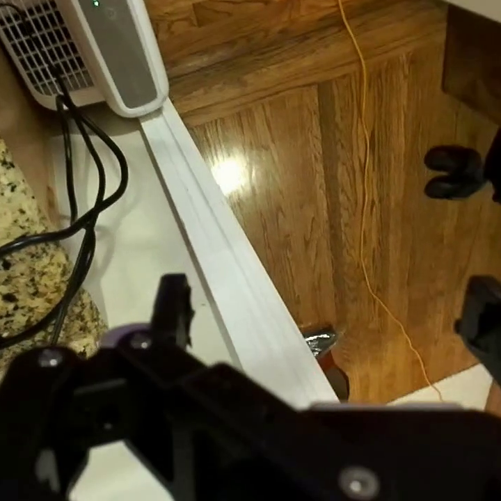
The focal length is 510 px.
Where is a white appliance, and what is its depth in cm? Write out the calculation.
Position in the image: (94, 35)
Endpoints: (12, 58), (161, 58)
Span in pixels = 161 - 12 = 149 px
True span ~ 25.8 cm
Depth = focal length * true span / span in pixels = 510 * 25.8 / 149 = 88.3 cm
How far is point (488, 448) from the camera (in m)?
0.086
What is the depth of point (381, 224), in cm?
214.3
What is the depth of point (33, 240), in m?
0.469
